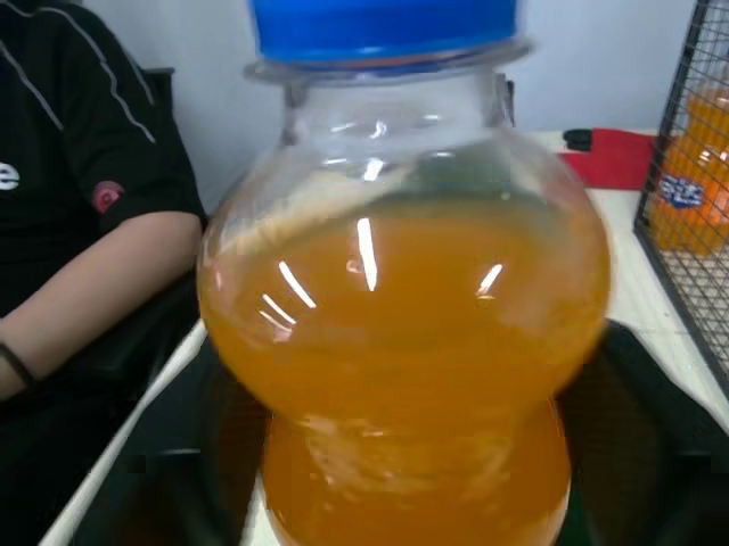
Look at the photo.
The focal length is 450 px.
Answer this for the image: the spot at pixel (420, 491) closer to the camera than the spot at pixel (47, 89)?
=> Yes
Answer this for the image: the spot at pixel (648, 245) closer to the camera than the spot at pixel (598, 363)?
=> No
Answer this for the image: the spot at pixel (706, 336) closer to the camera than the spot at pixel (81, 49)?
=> Yes
